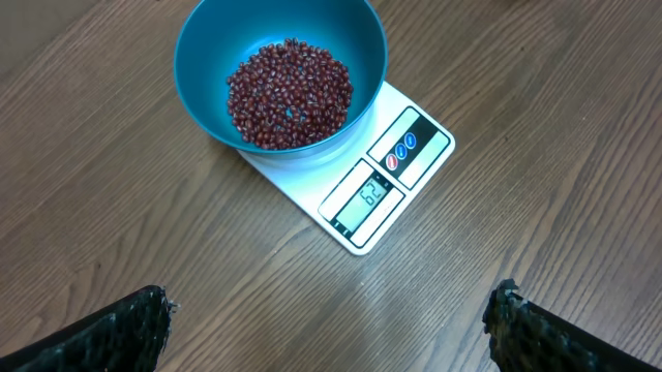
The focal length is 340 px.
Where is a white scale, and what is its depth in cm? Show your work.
Position in the image: (355, 184)
Edges: (300, 207), (401, 93)
Apparent size = √((401 - 300)² + (207 - 93)²) = 152 px
True size ≈ 15.1 cm
Distance = focal length × true size / apparent size = 340 × 15.1 / 152 = 33.8 cm
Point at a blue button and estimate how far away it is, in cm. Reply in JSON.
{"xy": [400, 150], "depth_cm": 32.4}
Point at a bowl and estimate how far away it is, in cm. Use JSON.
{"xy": [231, 27], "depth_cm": 30.2}
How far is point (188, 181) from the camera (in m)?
0.343
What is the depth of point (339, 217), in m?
0.310
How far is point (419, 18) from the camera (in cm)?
38.4
